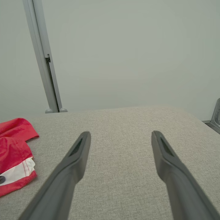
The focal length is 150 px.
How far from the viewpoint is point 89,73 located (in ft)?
2.529

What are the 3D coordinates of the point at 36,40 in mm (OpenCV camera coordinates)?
(-316, -298, 686)

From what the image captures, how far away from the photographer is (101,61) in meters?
0.752

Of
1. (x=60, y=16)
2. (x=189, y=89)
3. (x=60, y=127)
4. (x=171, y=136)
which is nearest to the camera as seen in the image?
(x=171, y=136)

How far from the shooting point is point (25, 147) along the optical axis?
273mm

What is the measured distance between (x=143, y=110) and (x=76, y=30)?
47.6 centimetres

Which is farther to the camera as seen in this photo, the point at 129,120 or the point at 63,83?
the point at 63,83

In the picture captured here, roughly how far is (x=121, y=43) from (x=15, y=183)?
685mm

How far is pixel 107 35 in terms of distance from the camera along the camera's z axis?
70.8cm

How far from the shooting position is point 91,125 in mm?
387

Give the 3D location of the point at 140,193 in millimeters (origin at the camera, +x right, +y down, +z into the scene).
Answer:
(44, 121, 206)

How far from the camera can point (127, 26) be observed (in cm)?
70.3

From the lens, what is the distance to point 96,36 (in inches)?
27.78

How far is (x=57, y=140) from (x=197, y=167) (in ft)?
0.914

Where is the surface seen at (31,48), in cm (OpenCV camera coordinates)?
(-34.1, -26.9, 69.6)

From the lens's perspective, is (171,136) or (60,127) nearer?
(171,136)

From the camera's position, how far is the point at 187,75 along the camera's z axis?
829 mm

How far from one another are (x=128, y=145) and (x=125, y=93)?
558 mm

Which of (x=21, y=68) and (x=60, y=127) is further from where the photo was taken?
(x=21, y=68)

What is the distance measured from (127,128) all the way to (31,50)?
59.7 centimetres

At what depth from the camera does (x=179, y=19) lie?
712mm

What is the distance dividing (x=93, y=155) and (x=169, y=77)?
0.702 metres

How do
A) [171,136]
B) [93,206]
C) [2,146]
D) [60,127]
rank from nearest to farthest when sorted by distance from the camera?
[93,206] < [2,146] < [171,136] < [60,127]
